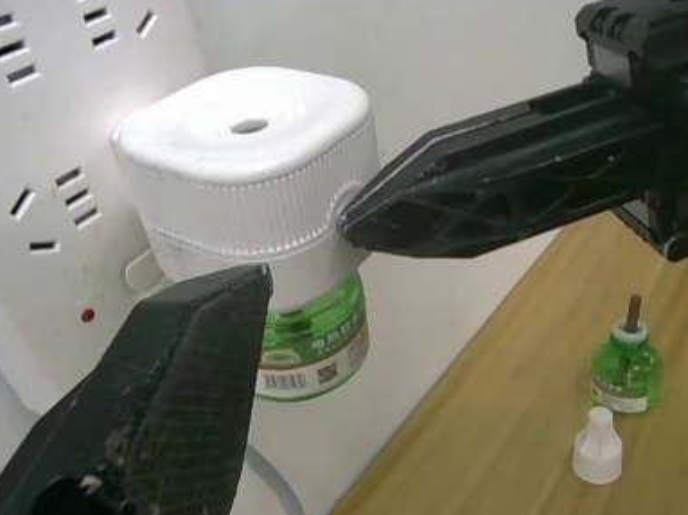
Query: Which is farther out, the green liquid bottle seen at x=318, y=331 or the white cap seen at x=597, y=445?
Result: The white cap
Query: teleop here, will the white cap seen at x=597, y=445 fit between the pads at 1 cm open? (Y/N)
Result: N
